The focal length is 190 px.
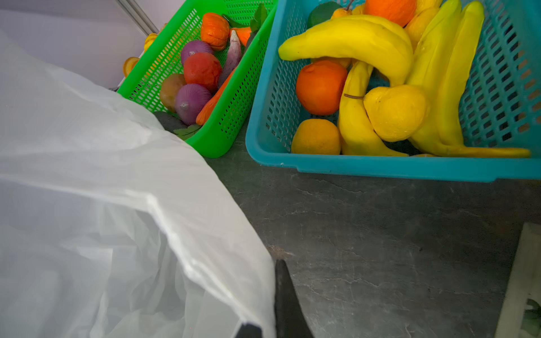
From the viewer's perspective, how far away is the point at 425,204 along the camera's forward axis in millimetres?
224

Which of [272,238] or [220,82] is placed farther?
[220,82]

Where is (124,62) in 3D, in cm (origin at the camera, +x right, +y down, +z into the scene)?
(-45.6, -28.6, 57.9)

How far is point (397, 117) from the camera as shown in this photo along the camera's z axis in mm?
188

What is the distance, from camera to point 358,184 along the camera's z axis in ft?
0.841

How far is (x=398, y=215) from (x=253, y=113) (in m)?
0.207

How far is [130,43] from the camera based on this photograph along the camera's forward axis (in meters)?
0.585

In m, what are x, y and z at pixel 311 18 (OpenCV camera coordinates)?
(0.068, -0.236, 0.332)

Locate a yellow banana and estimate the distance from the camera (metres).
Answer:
(351, 38), 0.194 metres

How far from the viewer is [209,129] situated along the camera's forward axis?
250 millimetres

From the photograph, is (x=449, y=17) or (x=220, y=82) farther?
(x=220, y=82)

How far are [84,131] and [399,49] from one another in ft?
0.865

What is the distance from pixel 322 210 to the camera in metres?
0.258

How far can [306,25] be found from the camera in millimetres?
354

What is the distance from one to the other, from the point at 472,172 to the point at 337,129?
0.133m

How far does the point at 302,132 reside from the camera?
24.5cm

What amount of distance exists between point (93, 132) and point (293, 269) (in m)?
0.238

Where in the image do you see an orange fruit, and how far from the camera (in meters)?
(320, 87), 0.255 meters

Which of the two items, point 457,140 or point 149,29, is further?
point 149,29
